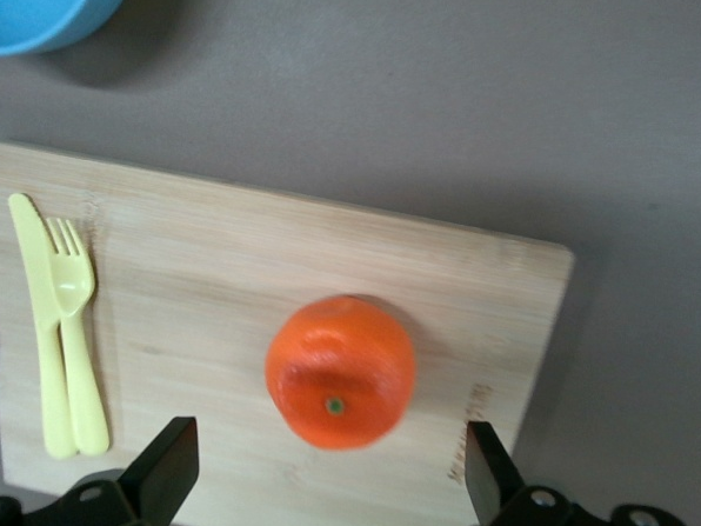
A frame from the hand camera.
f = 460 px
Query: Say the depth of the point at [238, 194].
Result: Around 9.6 inches.
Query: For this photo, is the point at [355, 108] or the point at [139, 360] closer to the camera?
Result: The point at [355, 108].
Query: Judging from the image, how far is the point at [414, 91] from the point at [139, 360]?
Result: Around 8.8 inches.
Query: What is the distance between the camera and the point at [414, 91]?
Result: Around 9.1 inches.
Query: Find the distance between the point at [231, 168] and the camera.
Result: Around 10.0 inches.
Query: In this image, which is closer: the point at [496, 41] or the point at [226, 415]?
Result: The point at [496, 41].
